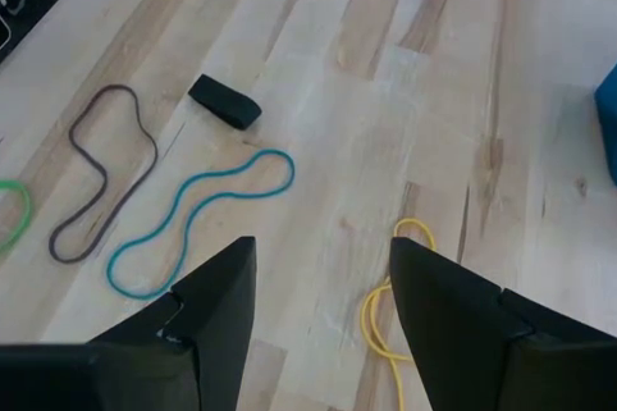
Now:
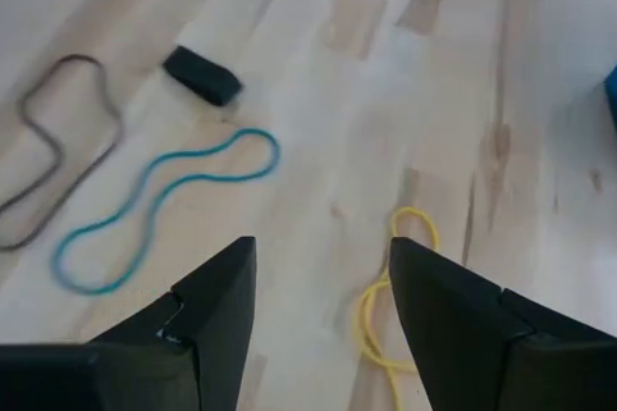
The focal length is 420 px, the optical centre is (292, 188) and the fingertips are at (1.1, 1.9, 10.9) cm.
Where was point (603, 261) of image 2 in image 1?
[584, 262]
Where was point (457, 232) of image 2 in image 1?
[453, 240]
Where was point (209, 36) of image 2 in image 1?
[229, 62]
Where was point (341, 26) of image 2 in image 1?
[349, 47]
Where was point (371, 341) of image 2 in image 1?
[376, 336]
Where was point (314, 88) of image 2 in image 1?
[324, 109]
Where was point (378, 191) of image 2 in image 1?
[382, 204]
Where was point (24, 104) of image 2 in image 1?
[72, 132]
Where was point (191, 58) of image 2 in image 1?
[213, 85]
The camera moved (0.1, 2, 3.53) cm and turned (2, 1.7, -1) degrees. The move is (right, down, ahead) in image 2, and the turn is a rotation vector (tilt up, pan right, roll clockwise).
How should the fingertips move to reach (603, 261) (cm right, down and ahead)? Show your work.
Same point in image 1: (584, 262)
Lens distortion: small
Without the rotation = (584, 262) rotated by (-2, -1.7, 1) degrees = (566, 281)
Shift in x = 566 - 603 = -37 px
Pixels from centre = 566 - 292 = 274 px
Depth = (focal length * move right - pixels from centre * move ahead) / shift = (420 * 0.1 - 274 * 3.53) / (-37) = (42 - 967.22) / (-37) = -925.22 / (-37) = 25.0 cm
Right of the camera: about 18.8 cm
Down from the camera: about 4.4 cm
From the fingertips = (right, down, depth) - fingertips = (18.8, 4.4, 25.0) - (1.1, 1.9, 10.9) = (17.7, 2.5, 14.1) cm
Would the fingertips close on that exact spot? no
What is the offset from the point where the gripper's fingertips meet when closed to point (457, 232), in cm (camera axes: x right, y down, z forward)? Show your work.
Same point in image 1: (453, 240)
Lens distortion: small
Without the rotation = (453, 240) rotated by (-2, -1.7, 1) degrees = (439, 257)
Shift in y = 257 - 232 = 25 px
Pixels from centre = 257 - 188 = 69 px
Depth = (focal length * move down - pixels from centre * move ahead) / shift = (420 * 2 - 69 * 3.53) / 25 = (840 - 243.57) / 25 = 596.43 / 25 = 23.9 cm
Right of the camera = (x - centre x) * depth / focal length = (457 - 292) * 23.9 / 420 = 9.4 cm
Down from the camera = (y - centre y) * depth / focal length = (232 - 188) * 23.9 / 420 = 2.5 cm
From the fingertips = (right, down, depth) - fingertips = (9.4, 2.5, 23.9) - (1.1, 1.9, 10.9) = (8.3, 0.6, 13.0) cm
Would the fingertips close on that exact spot? no
